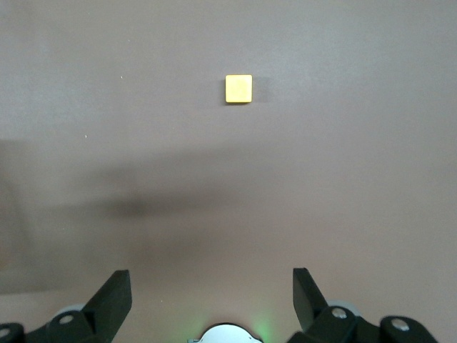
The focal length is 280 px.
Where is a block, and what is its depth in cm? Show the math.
Position in the image: (238, 89)
Endpoints: (238, 74), (238, 103)
Size in the image = 103 - 74 = 29 px
Physical size ≈ 5.5 cm
Distance = focal length * physical size / size in the image = 280 * 5.5 / 29 = 53.1 cm
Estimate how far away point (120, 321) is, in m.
0.134
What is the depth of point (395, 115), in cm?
57.1
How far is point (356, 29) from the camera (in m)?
0.536
